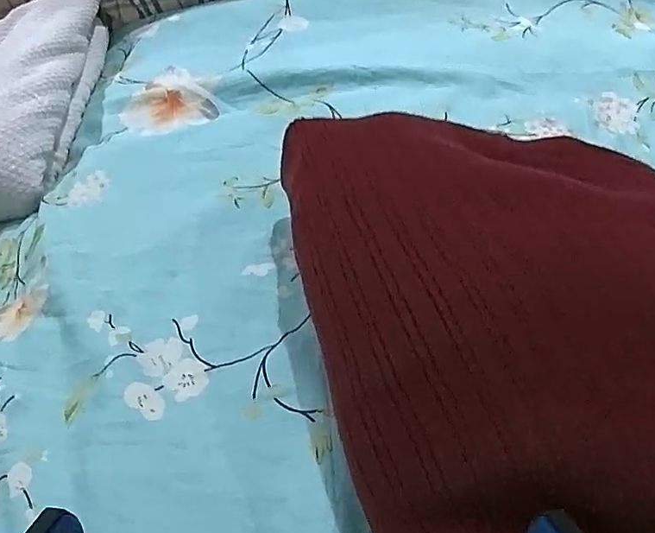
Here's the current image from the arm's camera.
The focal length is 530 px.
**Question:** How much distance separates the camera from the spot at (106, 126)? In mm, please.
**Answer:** 470 millimetres, roughly.

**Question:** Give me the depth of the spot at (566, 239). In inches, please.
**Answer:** It's roughly 7.9 inches from the lens.

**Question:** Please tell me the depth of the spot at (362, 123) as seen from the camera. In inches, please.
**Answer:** I'd say 11.0 inches.

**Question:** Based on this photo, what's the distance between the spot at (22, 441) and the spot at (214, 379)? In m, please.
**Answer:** Around 0.111 metres.

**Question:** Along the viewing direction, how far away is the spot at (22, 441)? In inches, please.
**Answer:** Roughly 9.2 inches.

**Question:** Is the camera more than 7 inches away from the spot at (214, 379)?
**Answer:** yep

